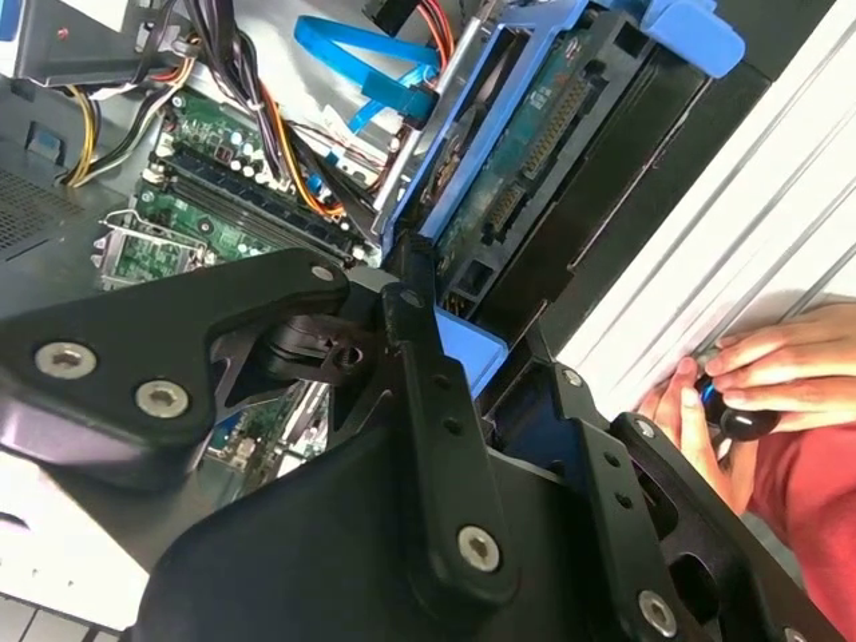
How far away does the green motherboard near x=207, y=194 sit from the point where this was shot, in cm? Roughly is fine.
Roughly 36 centimetres.
